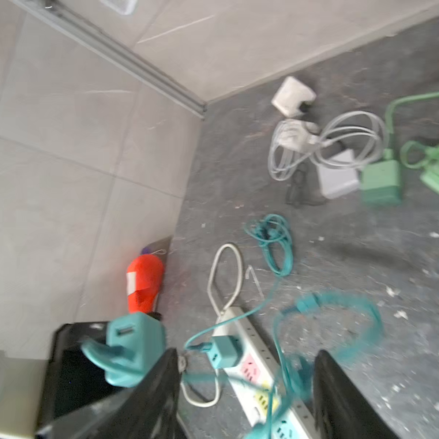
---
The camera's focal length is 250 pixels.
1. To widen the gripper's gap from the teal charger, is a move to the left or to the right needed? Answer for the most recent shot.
Right
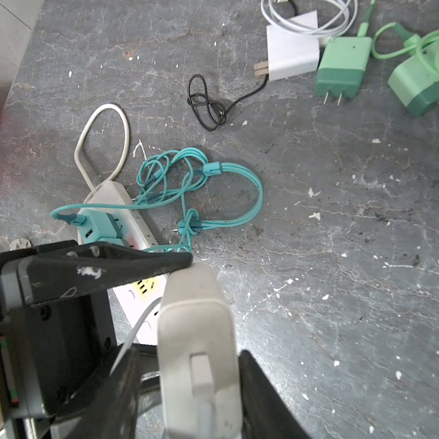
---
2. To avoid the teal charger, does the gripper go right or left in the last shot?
Right
